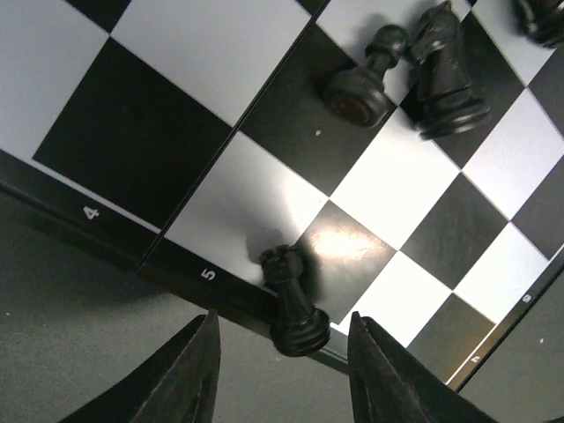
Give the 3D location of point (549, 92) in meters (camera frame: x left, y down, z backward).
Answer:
(-0.084, -0.038, -0.107)

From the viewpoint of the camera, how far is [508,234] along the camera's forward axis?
0.122 metres

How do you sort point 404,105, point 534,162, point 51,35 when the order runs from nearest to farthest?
point 51,35 < point 404,105 < point 534,162

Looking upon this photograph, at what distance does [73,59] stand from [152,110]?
0.70 inches

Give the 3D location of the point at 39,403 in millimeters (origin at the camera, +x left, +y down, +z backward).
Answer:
(75, 58, -105)

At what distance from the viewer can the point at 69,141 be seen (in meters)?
0.075

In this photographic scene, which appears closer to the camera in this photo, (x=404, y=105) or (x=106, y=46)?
(x=106, y=46)

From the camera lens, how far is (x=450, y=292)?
12.3 centimetres

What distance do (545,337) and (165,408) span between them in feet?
0.650

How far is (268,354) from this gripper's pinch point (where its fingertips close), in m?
0.031

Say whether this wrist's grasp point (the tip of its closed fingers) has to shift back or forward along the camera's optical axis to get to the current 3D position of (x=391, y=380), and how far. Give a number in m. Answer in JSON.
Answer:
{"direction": "back", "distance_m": 0.036}

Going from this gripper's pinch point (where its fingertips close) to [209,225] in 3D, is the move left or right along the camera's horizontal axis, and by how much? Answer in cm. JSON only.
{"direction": "left", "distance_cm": 2.0}

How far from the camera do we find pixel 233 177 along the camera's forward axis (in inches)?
3.45

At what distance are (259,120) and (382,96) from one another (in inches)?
1.16

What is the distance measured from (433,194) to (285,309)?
0.058 metres

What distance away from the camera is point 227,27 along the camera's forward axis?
0.076 metres

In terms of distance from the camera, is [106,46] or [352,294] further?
[352,294]

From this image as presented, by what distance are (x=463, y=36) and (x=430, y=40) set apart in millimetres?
17

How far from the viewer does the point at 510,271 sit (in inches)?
5.07

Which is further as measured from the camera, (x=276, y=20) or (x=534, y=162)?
(x=534, y=162)

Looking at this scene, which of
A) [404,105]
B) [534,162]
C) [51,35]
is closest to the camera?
[51,35]

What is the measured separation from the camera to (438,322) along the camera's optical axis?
12.6 centimetres

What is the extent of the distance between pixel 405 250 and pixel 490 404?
133 mm

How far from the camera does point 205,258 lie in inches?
3.66

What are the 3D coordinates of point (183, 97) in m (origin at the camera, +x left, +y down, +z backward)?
(0.023, -0.027, -0.078)

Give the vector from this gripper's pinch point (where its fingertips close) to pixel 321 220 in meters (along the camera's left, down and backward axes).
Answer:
(-0.010, -0.031, -0.003)

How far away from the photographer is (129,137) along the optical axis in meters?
0.078
